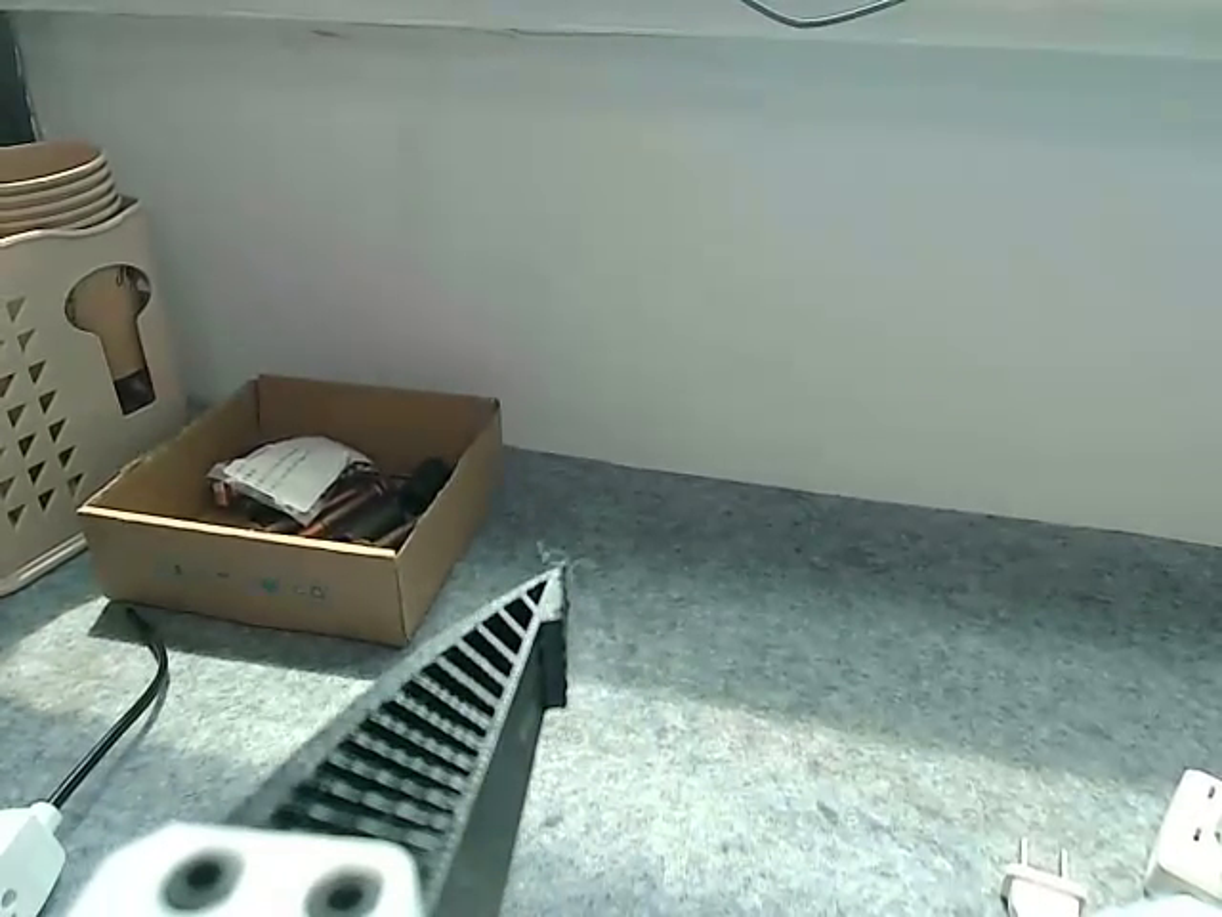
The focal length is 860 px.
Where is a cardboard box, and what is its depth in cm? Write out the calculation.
Location: (167, 549)
Edge pixels: (118, 476), (475, 527)
Size in the image = √((475 - 118)² + (527 - 476)²) = 361 px
True size ≈ 16.6 cm
Distance from the camera = focal length × true size / size in the image = 860 × 16.6 / 361 = 39.5 cm
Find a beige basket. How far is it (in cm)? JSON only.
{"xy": [65, 428], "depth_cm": 41.8}
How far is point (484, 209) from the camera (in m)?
0.464
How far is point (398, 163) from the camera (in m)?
0.463
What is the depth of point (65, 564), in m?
0.419
